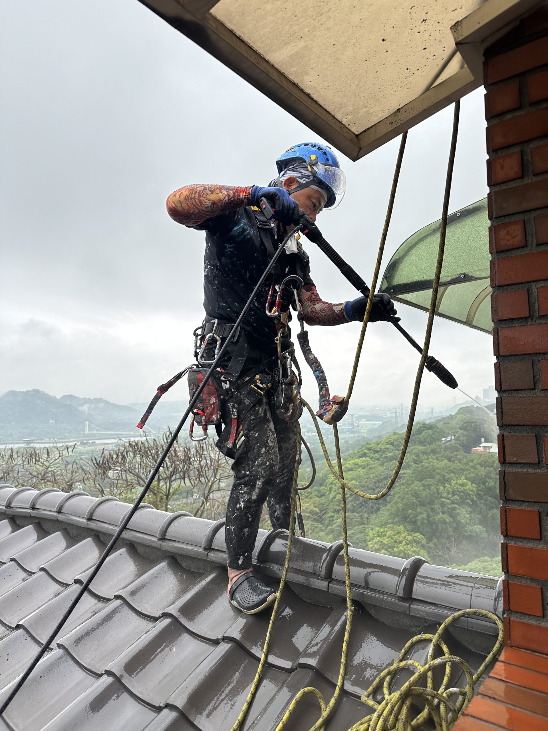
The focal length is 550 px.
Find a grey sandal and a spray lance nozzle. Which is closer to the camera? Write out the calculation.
Grey sandal: pixel (251, 594), depth: about 198.8 cm
Spray lance nozzle: pixel (364, 291), depth: about 228.5 cm
Comparison: 198.8 < 228.5
Closer: grey sandal
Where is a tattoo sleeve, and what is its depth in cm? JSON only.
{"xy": [205, 202], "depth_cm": 195.7}
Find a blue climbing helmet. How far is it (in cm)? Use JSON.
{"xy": [318, 170], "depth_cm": 242.7}
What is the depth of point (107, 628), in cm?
204.6
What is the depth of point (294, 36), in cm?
147.8
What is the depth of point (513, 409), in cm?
132.6
